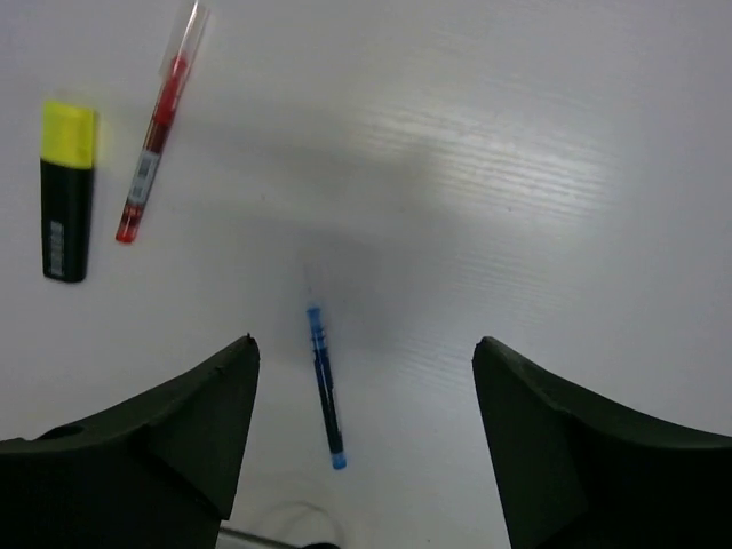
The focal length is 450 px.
Turned a quarter turn clockwise, would the blue pen at column 326, row 383 sit above the red pen at column 154, row 127 in the picture?

no

Compared with the blue pen at column 326, row 383, does the red pen at column 154, row 127 have more room between it and the photo's top edge?

no

Does nudging the red pen at column 154, row 127 toward the right edge of the picture mean closing in on the blue pen at column 326, row 383 sideways?

yes

If the picture were mirrored top-to-bottom, would the red pen at column 154, row 127 then sit nearer the top edge than the blue pen at column 326, row 383?

no

